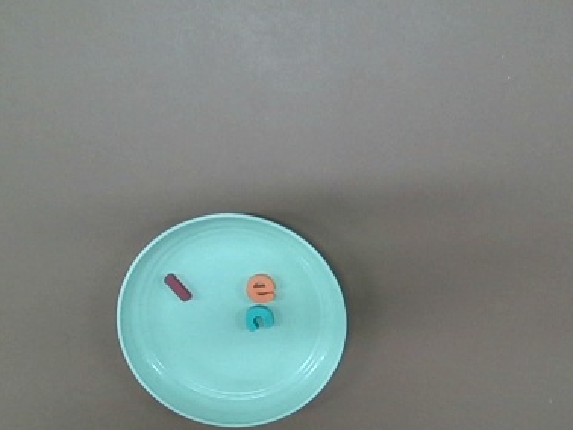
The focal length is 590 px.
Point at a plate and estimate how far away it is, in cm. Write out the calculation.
Position in the image: (219, 371)
Endpoints: (117, 320), (346, 320)
Span in pixels = 346 - 117 = 229 px
Physical span: about 19.7 cm
Distance from the camera = focal length * physical span / span in pixels = 590 * 19.7 / 229 = 50.8 cm
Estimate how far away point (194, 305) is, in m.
0.522
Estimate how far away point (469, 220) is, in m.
0.514
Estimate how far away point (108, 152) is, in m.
0.489
